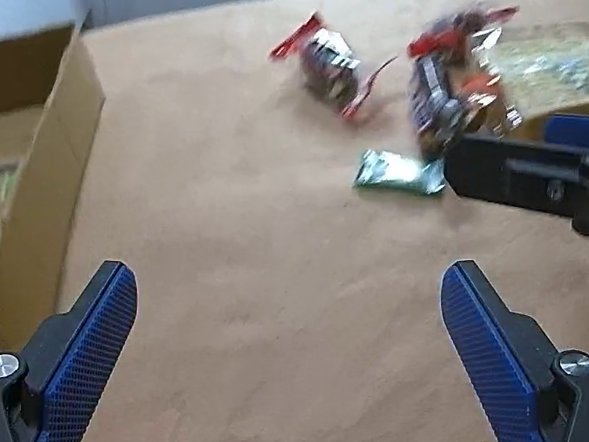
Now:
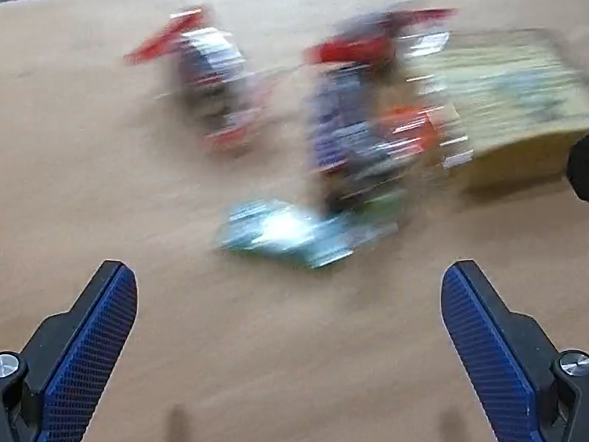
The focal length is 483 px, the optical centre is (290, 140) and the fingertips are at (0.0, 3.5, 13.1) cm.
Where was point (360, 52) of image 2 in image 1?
[444, 46]
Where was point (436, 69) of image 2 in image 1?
[497, 57]
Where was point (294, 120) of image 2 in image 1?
[397, 97]
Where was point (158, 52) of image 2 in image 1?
[286, 52]
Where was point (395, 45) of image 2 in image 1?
[470, 40]
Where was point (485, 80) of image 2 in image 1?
[535, 64]
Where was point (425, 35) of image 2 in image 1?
[492, 31]
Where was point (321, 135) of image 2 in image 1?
[417, 106]
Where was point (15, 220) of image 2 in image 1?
[181, 181]
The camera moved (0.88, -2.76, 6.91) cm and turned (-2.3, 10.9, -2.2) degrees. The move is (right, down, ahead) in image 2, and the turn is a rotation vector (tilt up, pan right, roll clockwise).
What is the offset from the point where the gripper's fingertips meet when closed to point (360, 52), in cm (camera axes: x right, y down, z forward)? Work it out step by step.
Match in image 1: (444, 46)
Lens distortion: too large to triangulate
Depth by eye ≈ 25.6 cm
Right of the camera ≈ 3.8 cm
Down from the camera ≈ -4.8 cm
From the fingertips = (right, down, depth) - fingertips = (3.8, -4.8, 25.6) - (0.0, 3.5, 13.1) = (3.8, -8.3, 12.5) cm
Between the fingers? no
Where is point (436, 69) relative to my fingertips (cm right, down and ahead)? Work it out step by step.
Match in image 1: (497, 57)
Lens distortion: too large to triangulate
Depth by eye ≈ 22.9 cm
Right of the camera ≈ 7.2 cm
Down from the camera ≈ -3.5 cm
From the fingertips = (right, down, depth) - fingertips = (7.2, -3.5, 22.9) - (0.0, 3.5, 13.1) = (7.2, -7.0, 9.8) cm
Between the fingers? no
